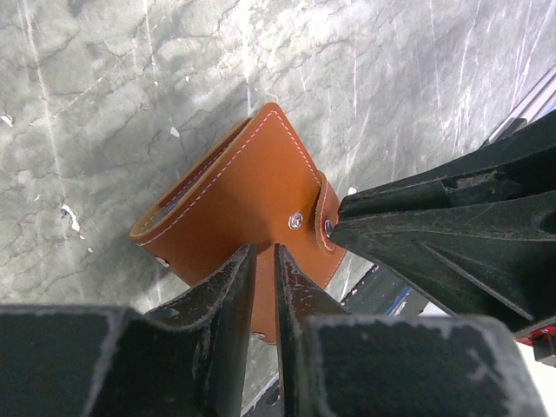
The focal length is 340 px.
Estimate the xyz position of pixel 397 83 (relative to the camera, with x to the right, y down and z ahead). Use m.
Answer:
(0.079, -0.084, 0.223)

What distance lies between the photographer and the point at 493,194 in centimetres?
13.0

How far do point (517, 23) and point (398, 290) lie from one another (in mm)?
282

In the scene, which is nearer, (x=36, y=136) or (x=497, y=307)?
(x=36, y=136)

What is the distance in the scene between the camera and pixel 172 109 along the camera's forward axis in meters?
0.131

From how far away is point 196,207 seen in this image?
126 millimetres

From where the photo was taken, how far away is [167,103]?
0.129 meters

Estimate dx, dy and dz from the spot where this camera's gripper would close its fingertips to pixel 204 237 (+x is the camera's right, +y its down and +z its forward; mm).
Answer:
(-30, -8, -16)

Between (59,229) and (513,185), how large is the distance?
0.164m

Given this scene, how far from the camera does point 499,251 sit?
11.9 centimetres

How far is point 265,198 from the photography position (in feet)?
0.478

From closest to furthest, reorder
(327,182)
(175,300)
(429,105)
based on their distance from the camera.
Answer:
(175,300) → (327,182) → (429,105)

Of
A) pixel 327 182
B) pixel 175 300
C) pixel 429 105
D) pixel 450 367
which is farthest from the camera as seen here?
pixel 429 105

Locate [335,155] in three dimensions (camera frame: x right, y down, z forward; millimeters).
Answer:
(35, -32, 201)

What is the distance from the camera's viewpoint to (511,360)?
32mm

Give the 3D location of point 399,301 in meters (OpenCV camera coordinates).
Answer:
(0.109, 0.081, 0.303)

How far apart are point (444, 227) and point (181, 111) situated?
0.107 metres

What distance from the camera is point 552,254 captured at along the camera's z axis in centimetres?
11.2

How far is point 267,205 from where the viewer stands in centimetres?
14.8

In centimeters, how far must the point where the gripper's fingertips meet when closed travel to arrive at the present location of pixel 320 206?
3.1

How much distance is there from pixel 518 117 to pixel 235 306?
1.464 ft

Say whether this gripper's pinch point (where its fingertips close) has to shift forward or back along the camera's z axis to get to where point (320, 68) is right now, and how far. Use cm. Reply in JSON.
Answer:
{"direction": "forward", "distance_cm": 2.5}

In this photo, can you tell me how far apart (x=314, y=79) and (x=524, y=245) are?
0.389 ft

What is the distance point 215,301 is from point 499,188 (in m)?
0.112

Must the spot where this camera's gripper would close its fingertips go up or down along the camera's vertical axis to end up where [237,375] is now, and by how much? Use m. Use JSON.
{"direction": "down", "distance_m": 0.030}

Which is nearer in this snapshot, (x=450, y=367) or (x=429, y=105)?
(x=450, y=367)

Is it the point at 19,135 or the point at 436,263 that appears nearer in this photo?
the point at 19,135
